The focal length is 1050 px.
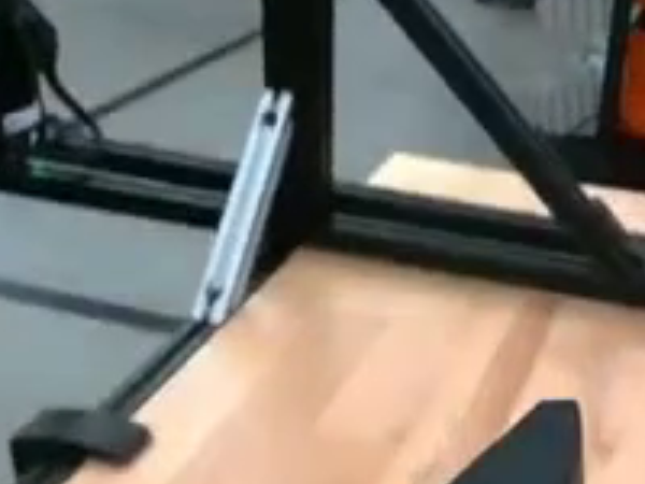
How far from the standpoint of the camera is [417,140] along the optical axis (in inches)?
114.43

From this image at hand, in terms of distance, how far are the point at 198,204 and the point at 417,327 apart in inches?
7.90

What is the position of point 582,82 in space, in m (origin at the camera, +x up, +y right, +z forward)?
(0.429, 0.694, 2.736)

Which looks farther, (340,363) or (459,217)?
(459,217)

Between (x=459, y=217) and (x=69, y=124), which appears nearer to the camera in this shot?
(x=459, y=217)

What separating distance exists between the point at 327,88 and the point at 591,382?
0.25 m

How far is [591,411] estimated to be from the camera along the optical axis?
21.64 inches

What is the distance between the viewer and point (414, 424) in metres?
0.55

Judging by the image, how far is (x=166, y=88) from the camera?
3514 mm

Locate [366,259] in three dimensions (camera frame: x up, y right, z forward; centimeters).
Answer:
(-1.2, 3.2, 71.3)

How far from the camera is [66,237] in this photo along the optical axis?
269.1cm

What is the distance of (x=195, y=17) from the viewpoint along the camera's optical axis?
4093mm

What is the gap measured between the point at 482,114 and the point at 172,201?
0.24 m

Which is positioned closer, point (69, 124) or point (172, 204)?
point (172, 204)

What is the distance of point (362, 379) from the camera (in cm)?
58.7

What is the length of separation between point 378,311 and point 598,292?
0.14m

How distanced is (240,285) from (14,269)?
6.482 ft

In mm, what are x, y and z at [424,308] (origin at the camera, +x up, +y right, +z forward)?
(-41, 65, 655)

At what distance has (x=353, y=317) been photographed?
0.65 m

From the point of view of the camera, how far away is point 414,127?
300.5cm

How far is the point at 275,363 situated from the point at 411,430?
97 mm

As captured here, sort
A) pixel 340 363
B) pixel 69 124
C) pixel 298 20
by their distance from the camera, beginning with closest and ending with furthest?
pixel 340 363 < pixel 298 20 < pixel 69 124

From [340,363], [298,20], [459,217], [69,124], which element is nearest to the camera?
[340,363]
